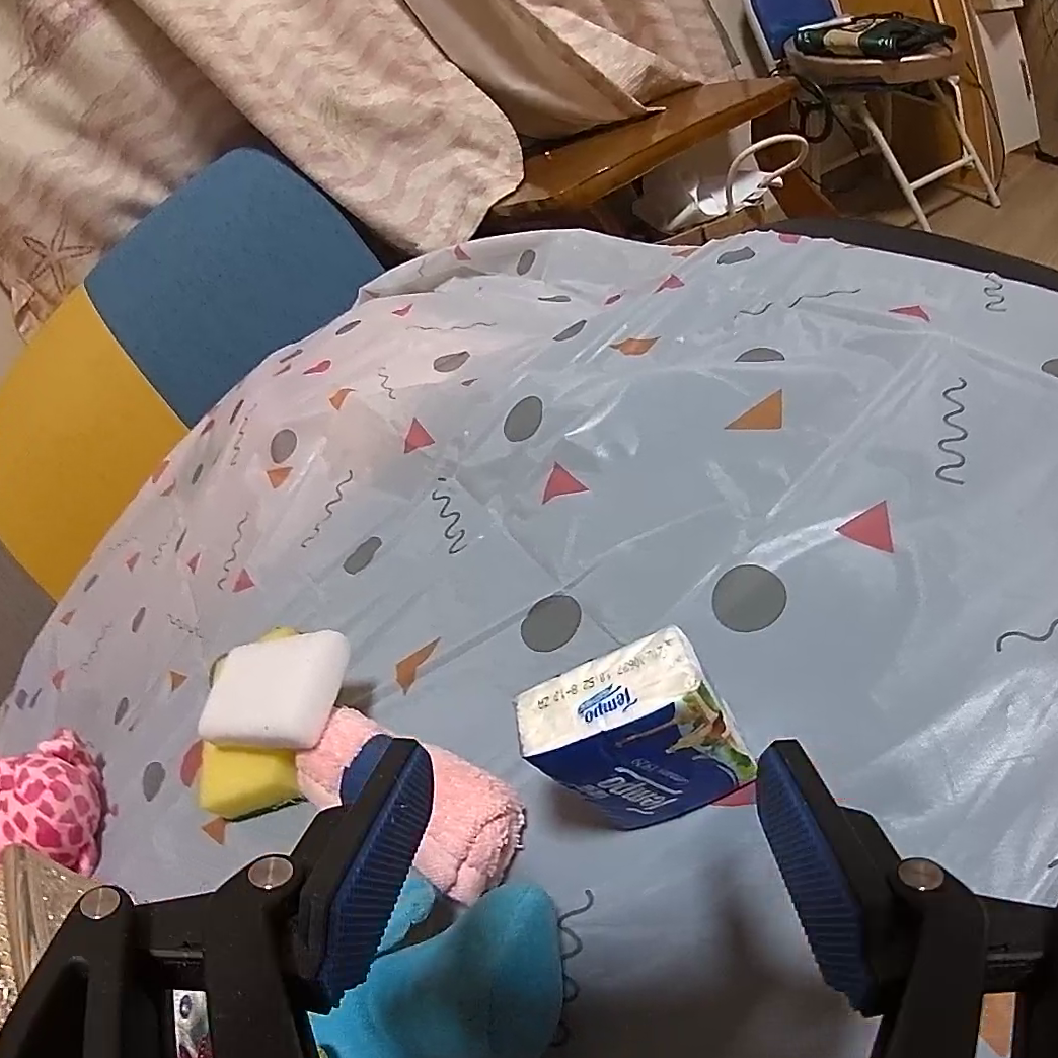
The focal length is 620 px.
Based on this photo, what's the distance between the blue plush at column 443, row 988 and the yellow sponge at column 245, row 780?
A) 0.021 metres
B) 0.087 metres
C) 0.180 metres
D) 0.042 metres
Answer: C) 0.180 metres
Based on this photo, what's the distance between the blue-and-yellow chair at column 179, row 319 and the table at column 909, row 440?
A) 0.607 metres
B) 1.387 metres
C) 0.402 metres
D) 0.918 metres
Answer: D) 0.918 metres
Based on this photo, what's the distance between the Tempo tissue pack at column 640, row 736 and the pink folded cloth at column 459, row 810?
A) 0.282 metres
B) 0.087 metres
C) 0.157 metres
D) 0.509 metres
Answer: B) 0.087 metres
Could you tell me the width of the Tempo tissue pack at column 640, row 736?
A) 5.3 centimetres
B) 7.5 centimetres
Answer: A) 5.3 centimetres
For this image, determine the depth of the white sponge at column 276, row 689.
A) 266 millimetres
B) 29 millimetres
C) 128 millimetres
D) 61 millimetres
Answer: A) 266 millimetres
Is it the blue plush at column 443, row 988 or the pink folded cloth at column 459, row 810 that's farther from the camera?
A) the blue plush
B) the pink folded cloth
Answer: B) the pink folded cloth
